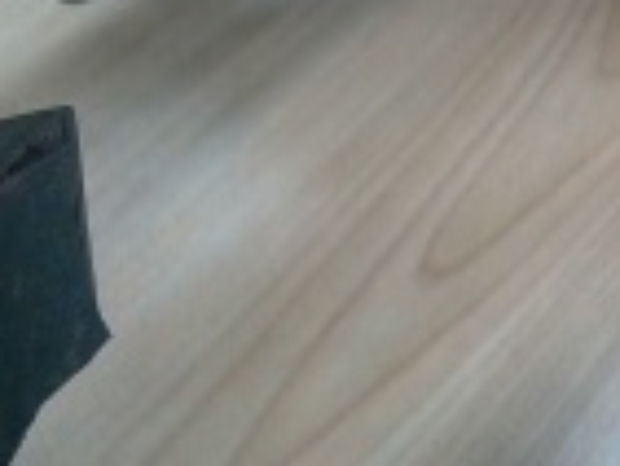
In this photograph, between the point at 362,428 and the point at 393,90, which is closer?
the point at 362,428

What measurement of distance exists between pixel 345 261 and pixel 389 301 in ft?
0.04

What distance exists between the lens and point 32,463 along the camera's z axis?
0.16 metres

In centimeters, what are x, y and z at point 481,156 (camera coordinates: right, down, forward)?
(3.3, -1.5, 18.1)

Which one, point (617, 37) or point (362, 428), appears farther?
point (617, 37)

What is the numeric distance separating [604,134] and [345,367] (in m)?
0.07

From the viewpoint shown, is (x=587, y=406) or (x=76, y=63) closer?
(x=587, y=406)

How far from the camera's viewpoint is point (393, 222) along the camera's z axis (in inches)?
6.86

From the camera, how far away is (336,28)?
19.4cm

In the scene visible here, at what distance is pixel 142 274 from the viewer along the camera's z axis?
169 millimetres

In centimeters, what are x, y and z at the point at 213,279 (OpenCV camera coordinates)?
(-1.6, 0.8, 16.9)

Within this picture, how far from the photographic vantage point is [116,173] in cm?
17.8

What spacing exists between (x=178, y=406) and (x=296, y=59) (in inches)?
2.80

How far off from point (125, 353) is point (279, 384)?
2.5cm

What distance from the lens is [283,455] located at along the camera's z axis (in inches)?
6.14

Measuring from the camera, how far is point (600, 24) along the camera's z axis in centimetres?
19.5

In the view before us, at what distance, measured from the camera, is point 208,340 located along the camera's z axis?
0.539 feet

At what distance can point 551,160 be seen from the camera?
18.1 centimetres

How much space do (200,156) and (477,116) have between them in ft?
0.18

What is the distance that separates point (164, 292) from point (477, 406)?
56mm

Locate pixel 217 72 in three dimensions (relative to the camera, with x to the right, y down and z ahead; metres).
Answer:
(-0.018, -0.032, 0.188)
